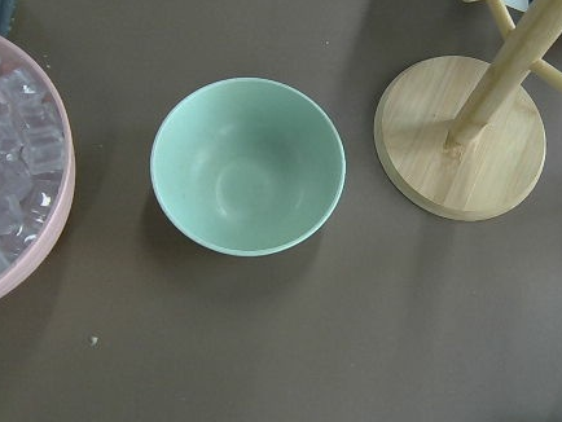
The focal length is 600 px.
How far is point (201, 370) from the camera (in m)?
0.424
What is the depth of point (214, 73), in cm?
50.0
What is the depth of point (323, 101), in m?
0.507
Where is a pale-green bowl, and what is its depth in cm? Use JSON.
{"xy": [247, 155], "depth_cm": 46.8}
